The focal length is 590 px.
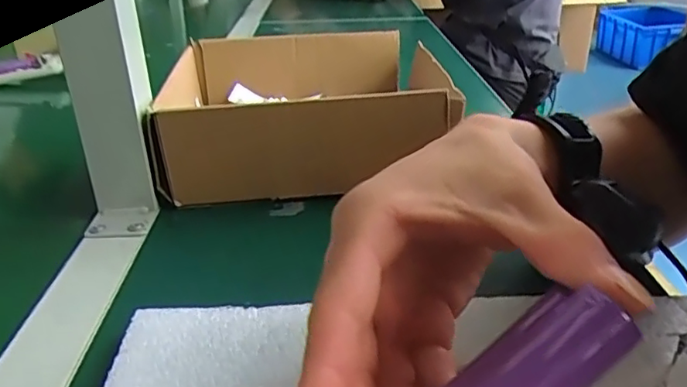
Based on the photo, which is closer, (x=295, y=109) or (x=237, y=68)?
(x=295, y=109)

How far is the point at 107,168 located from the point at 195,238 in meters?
0.076

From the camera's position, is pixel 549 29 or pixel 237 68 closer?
pixel 237 68

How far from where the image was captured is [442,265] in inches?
8.40

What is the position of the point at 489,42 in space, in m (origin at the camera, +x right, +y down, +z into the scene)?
(0.337, -0.347, 1.367)

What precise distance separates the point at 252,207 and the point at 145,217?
7.3cm

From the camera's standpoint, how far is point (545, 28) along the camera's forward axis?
4.483 ft

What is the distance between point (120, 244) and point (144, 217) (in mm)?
29

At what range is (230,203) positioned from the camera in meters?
0.414

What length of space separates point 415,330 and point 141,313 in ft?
0.499

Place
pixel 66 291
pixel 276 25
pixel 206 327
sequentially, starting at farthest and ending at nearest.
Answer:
1. pixel 276 25
2. pixel 66 291
3. pixel 206 327

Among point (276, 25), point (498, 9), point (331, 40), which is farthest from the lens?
point (498, 9)

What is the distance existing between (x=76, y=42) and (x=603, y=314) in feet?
1.097

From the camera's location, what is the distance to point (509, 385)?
0.149 meters

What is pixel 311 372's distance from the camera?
0.507 ft

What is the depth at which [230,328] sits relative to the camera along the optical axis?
28.3 cm

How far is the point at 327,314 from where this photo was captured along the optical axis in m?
0.162

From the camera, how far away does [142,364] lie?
263mm

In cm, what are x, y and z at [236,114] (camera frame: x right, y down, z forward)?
(-7.0, -5.2, 38.6)

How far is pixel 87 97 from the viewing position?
378mm

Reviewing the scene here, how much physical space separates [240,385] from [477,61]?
1278 mm

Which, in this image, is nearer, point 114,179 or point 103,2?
point 103,2

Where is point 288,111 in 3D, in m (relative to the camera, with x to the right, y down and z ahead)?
(-0.036, -0.054, 0.385)
